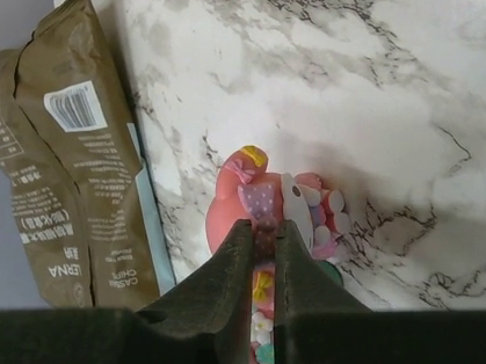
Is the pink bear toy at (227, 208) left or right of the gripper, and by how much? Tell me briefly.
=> Should be 14 millimetres left.
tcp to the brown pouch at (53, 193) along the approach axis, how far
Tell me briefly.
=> Still 151 millimetres.
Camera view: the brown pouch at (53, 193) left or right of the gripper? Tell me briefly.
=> Easy: left.
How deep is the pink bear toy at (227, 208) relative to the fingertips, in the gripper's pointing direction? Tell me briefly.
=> Around 13 millimetres to go.
